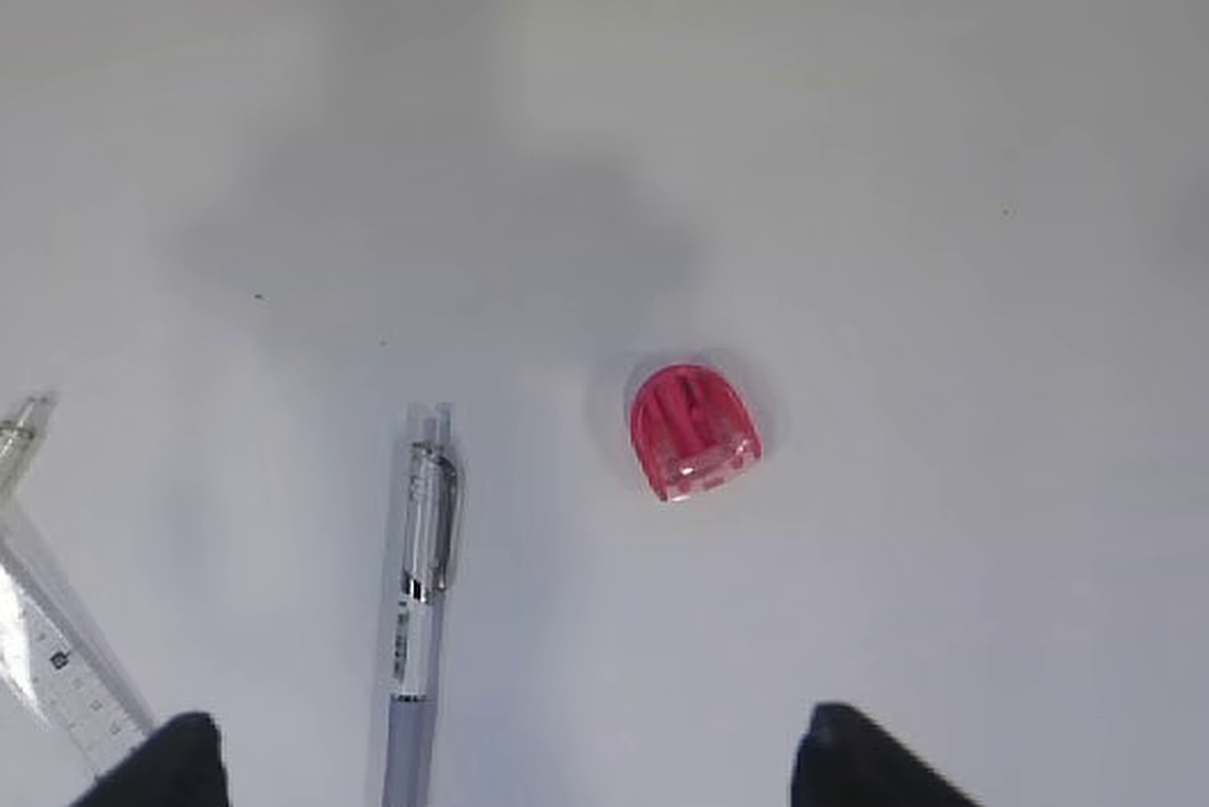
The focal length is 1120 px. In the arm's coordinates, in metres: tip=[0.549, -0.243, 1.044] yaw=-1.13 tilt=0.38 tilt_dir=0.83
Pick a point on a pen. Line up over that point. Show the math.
Pen: pixel (433, 474)
Spot straight below the gripper: (598, 523)
Offset right in the image ~ -0.054 m
Offset up in the image ~ 0.016 m
Image right, in the arm's axes = (cos(yaw), sin(yaw)) = (cos(-1.13), sin(-1.13)) = (0.427, -0.904)
Image up, in the arm's axes = (-sin(yaw), cos(yaw)) = (0.904, 0.427)
Move = offset right * image right + offset up * image up = -0.054 * (0.427, -0.904) + 0.016 * (0.904, 0.427) = (-0.009, 0.056) m
Target = tip + move = (0.549, -0.243) + (-0.009, 0.056) = (0.540, -0.187) m
Distance to move = sqrt((-0.009)**2 + 0.056**2) = 0.057 m
Already lined up (within 0.02 m)? 0.057 >= 0.02, so no
